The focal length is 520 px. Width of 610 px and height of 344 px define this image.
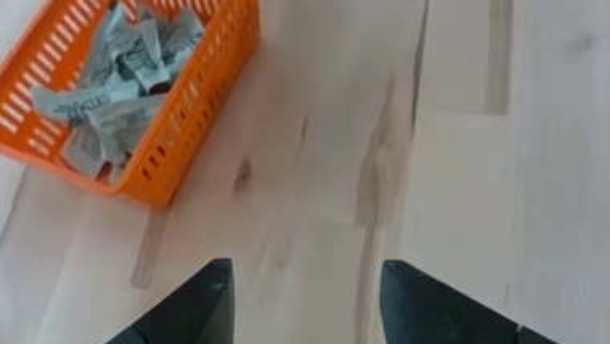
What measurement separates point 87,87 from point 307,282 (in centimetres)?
16.4

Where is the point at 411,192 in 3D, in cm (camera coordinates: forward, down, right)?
(25.1, 1.0, 5.0)

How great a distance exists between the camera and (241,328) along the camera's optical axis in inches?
9.30

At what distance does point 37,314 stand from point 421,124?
0.727 ft

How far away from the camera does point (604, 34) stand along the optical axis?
270mm

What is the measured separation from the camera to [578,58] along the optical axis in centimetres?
26.6

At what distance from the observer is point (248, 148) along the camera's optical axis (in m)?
0.28

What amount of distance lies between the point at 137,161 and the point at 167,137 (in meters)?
0.03

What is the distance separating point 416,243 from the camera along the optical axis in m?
0.24

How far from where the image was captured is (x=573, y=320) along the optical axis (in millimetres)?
213

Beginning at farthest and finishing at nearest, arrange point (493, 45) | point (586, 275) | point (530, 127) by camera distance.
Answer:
point (493, 45)
point (530, 127)
point (586, 275)

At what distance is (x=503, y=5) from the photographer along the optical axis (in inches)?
11.41

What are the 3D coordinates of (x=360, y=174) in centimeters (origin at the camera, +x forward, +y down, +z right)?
(26.1, 0.1, 2.7)

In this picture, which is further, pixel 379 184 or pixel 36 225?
pixel 36 225

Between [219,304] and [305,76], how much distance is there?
22.5 centimetres

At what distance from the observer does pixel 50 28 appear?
0.28 metres

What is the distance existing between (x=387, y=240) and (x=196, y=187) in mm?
104

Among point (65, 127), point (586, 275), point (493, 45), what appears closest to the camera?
point (586, 275)

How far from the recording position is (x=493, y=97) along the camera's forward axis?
0.27 metres

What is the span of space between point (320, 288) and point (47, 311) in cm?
14.5

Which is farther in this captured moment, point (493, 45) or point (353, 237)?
point (493, 45)

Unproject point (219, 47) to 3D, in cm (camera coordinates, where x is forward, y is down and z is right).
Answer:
(26.6, -6.4, -4.5)

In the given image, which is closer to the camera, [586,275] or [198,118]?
[586,275]
